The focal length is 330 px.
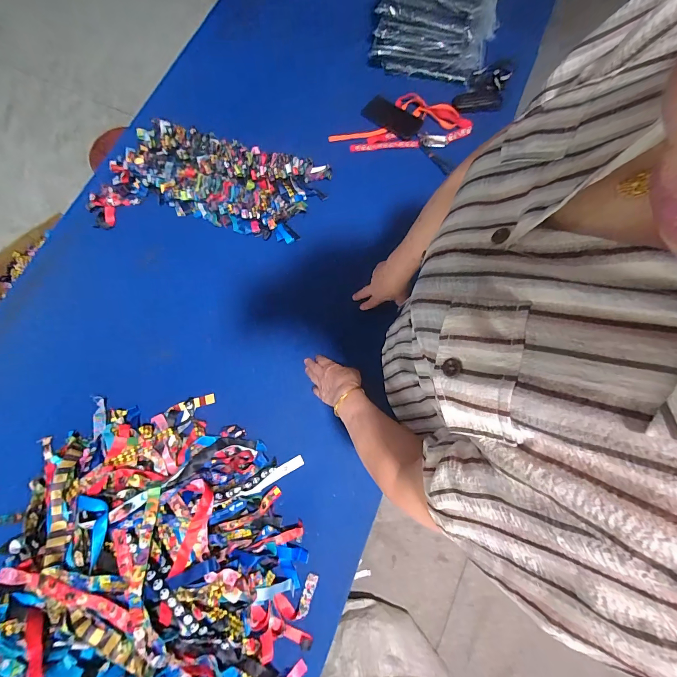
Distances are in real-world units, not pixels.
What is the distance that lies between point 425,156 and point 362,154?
17.6cm

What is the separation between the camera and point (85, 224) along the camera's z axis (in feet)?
2.832

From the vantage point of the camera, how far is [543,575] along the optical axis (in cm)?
19.2

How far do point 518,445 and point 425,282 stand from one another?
13.5 cm

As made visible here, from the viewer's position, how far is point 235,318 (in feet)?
2.661

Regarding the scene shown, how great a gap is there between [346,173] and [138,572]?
3.199 ft

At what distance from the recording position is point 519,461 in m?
0.190

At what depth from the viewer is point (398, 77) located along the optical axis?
3.277 ft

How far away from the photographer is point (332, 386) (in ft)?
2.004

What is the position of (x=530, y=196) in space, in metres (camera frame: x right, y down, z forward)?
(0.130, -0.096, 0.221)

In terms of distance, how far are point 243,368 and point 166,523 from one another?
1.108 feet

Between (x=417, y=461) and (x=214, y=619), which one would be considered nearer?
(x=417, y=461)

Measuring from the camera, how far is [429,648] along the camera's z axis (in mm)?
1158

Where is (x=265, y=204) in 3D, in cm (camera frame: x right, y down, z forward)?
(-18.6, -34.0, 83.3)

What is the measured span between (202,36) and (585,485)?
1.610m

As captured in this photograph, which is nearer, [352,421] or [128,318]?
[352,421]

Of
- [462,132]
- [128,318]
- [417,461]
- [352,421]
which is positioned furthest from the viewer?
[462,132]

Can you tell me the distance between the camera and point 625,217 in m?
0.175

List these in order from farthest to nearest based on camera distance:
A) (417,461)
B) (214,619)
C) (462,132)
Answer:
1. (462,132)
2. (214,619)
3. (417,461)

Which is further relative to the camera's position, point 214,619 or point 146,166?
point 146,166

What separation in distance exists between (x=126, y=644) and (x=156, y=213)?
0.901m

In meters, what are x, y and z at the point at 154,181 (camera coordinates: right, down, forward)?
(-0.479, -0.407, 0.851)

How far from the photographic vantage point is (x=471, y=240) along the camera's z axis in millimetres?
251
